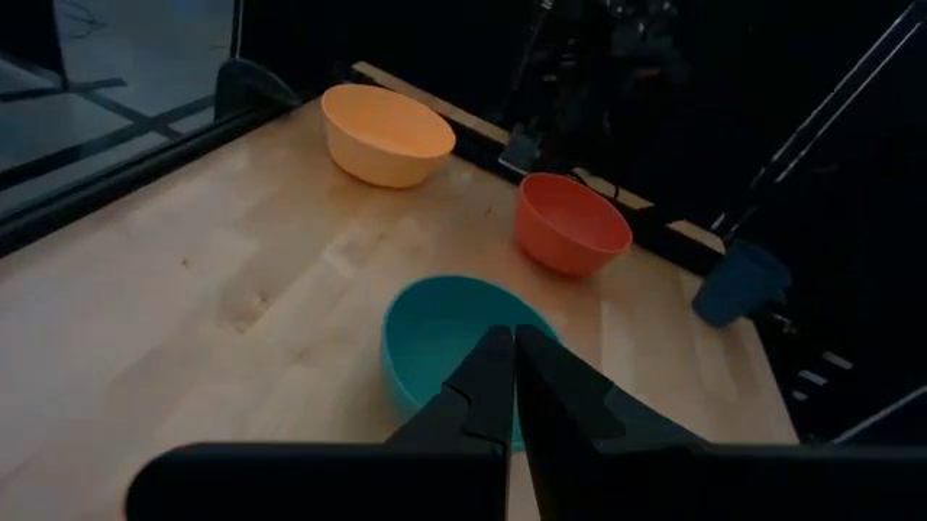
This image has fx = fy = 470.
Is the teal bowl at pixel column 442, row 313 less than 100 mm from where the fingers end? Reply YES or NO. -> NO
